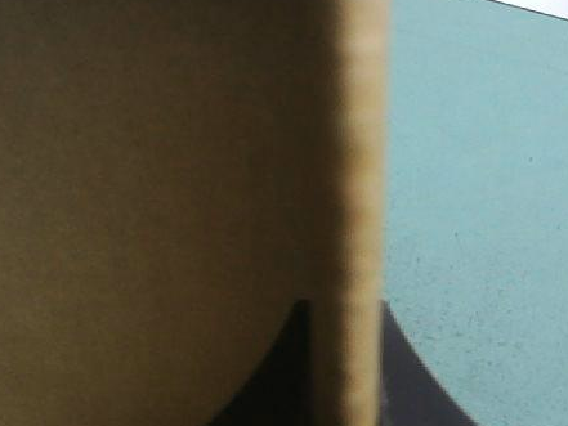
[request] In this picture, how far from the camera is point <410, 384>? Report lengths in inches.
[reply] 3.5 inches, roughly.
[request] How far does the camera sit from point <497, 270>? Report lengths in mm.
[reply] 441 millimetres from the camera.
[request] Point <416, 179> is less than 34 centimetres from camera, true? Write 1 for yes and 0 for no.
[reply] 0
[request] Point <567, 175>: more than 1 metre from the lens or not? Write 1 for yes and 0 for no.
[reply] 0
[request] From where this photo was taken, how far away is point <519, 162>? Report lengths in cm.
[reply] Its depth is about 47.2 centimetres.
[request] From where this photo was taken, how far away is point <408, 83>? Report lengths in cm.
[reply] It's about 49.0 centimetres away.
